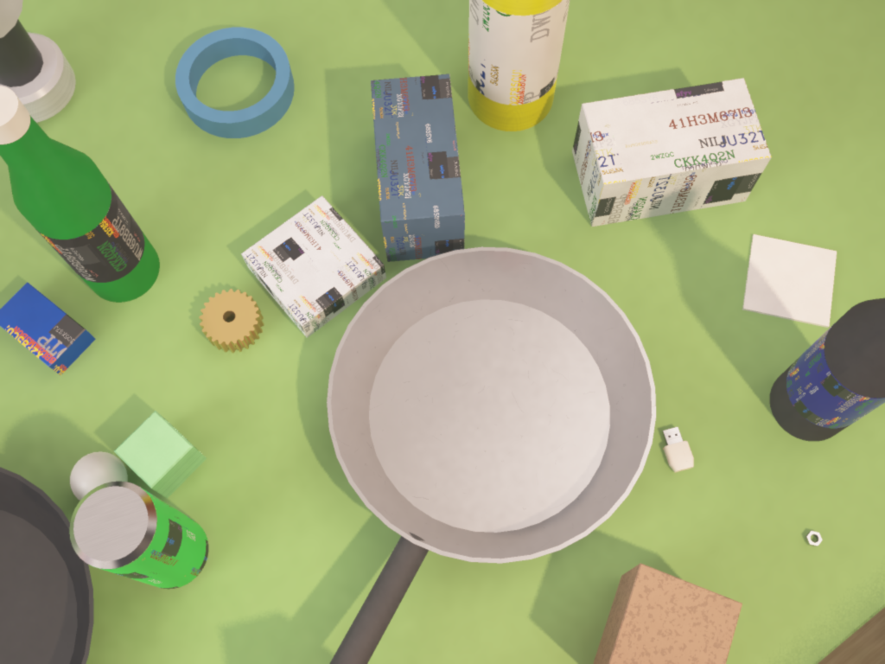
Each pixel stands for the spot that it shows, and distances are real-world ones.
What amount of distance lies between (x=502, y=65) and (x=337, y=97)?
0.564 ft

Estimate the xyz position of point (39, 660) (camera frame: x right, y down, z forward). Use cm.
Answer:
(-28.5, 23.3, 65.6)

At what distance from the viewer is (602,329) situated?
71.5 cm

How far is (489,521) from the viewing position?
0.686m

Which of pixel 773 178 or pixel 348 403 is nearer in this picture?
pixel 348 403

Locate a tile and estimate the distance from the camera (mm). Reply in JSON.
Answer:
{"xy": [790, 280], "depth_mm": 752}

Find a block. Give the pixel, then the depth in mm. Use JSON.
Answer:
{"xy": [160, 455], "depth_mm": 670}

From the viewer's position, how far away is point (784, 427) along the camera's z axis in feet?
2.323

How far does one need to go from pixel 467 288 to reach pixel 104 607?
0.360m

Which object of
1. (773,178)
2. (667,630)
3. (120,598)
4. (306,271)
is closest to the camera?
(667,630)

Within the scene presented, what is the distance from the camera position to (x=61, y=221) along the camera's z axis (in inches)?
24.73

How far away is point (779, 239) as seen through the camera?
765mm

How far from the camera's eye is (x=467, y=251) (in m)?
0.719

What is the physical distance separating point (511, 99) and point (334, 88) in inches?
6.60

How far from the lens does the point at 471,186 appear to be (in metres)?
0.790

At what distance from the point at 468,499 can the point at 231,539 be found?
0.587ft

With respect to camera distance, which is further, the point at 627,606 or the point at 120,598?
the point at 120,598

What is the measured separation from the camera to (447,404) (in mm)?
718

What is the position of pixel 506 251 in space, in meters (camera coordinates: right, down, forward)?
(0.049, -0.063, 0.719)
